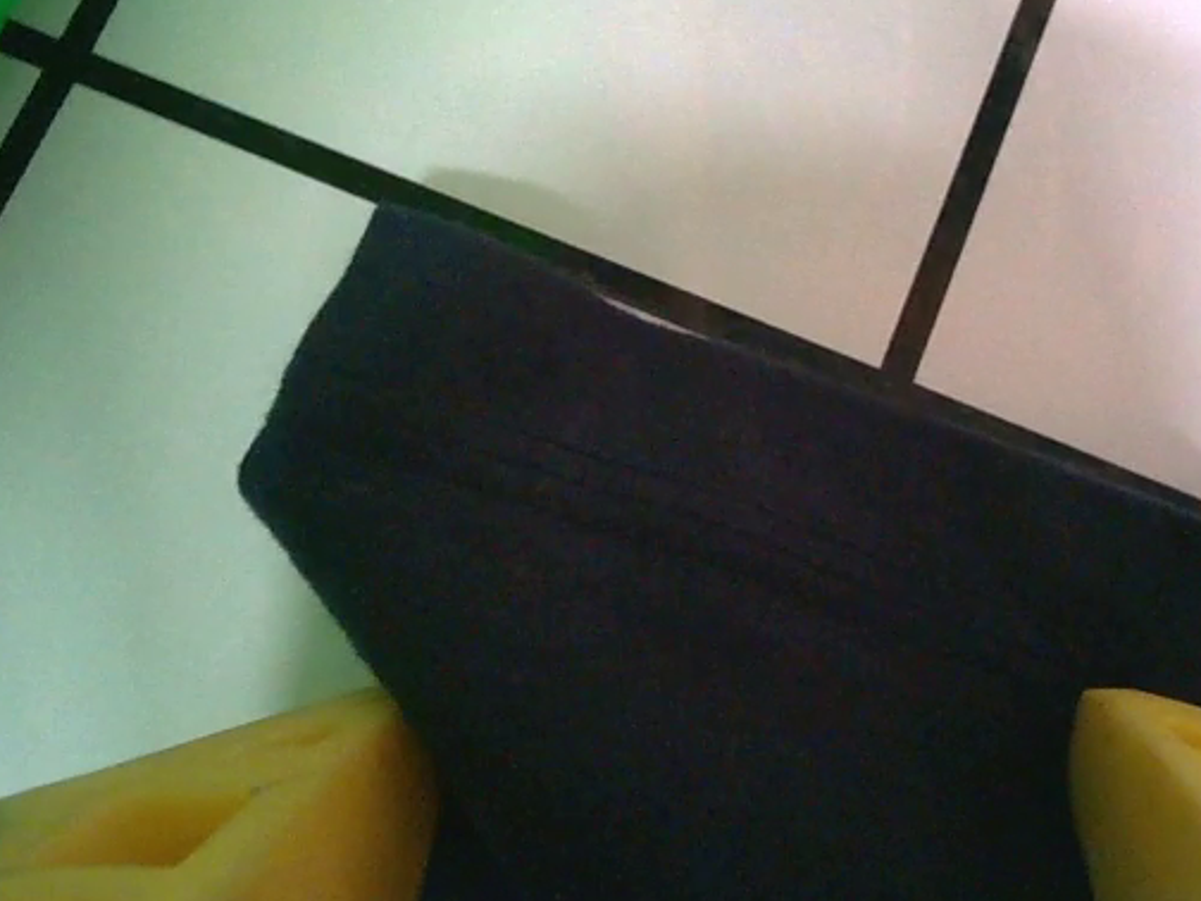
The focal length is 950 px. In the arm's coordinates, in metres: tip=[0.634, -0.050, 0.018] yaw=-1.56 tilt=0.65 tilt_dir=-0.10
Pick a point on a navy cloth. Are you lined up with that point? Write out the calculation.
Navy cloth: at (737, 635)
Where the gripper would land if lowered vertically: (755, 735)
Error right in the picture: about -0.002 m
Error up in the picture: about 0.010 m
Picture right, in the arm's axes = (cos(yaw), sin(yaw)) = (cos(-1.56), sin(-1.56)) = (0.011, -1.000)
Picture up, in the arm's axes = (-sin(yaw), cos(yaw)) = (1.000, 0.011)
Move = error right * picture right + error up * picture up = -0.002 * (0.011, -1.000) + 0.010 * (1.000, 0.011) = (0.010, 0.002) m
Goal = tip + move = (0.634, -0.050) + (0.010, 0.002) = (0.644, -0.048) m
Length of the move = sqrt(0.010^2 + 0.002^2) = 0.010 m
Lined up (within 0.02 m)? 0.010 < 0.02, so yes
